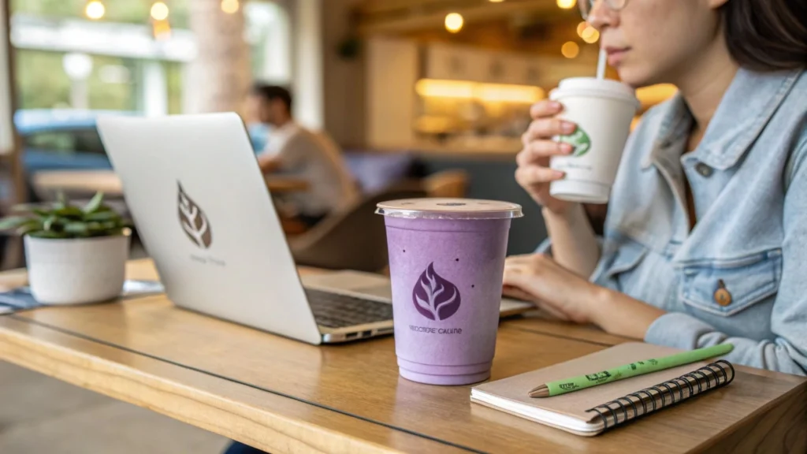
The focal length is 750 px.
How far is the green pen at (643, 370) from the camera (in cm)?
63.4
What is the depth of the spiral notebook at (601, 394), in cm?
59.0
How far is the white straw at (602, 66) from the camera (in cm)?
97.0
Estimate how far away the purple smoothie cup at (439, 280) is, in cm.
62.3
